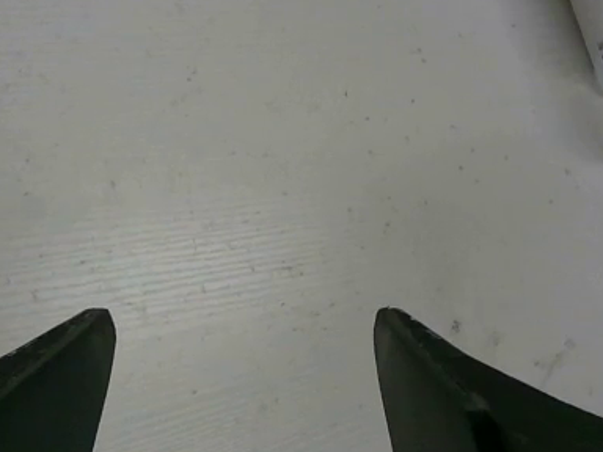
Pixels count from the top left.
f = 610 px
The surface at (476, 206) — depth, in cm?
Around 41.8 centimetres
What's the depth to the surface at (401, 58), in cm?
Around 42.3 centimetres
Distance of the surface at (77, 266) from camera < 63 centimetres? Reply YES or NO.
YES
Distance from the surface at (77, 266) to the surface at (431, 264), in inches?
Around 8.4 inches
